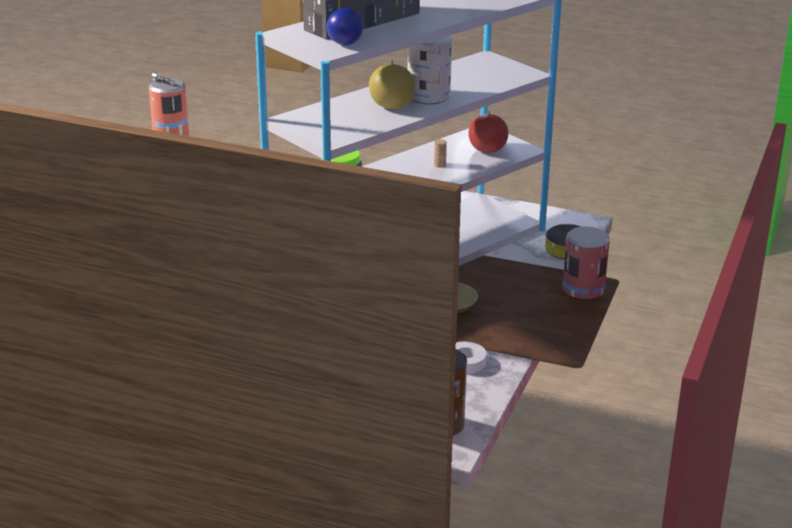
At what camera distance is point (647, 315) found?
3616 mm

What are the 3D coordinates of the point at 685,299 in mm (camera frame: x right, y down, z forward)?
(810, 100, 3691)

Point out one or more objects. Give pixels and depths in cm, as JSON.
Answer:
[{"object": "ball", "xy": [345, 26], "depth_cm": 202.7}, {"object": "cylinder", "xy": [440, 153], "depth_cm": 236.0}]

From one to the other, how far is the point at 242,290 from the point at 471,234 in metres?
0.850

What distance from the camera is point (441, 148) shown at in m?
2.356

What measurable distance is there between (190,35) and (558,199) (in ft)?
6.795

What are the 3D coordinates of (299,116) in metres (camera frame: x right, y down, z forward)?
(-0.160, -0.245, 2.194)

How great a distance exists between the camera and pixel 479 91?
90.40 inches

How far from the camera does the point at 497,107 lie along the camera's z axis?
4.901m

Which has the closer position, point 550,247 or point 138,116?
point 550,247

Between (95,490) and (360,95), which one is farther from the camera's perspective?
(360,95)

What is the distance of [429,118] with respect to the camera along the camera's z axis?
7.212 ft

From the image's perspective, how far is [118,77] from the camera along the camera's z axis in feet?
16.849

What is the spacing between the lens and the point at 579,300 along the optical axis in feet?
7.520

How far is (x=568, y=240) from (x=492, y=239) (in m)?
0.224

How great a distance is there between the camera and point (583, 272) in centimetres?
226.4

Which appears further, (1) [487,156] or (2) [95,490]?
(1) [487,156]

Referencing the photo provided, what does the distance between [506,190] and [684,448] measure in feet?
8.609
